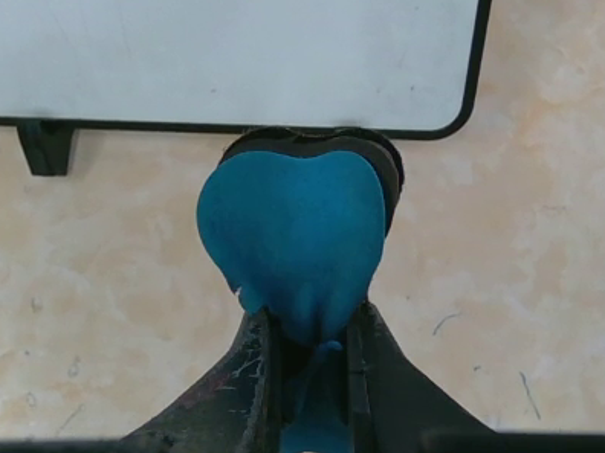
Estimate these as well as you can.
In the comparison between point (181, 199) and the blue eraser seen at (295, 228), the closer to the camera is the blue eraser seen at (295, 228).
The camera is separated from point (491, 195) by 34.9cm.
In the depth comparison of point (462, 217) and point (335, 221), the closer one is point (335, 221).
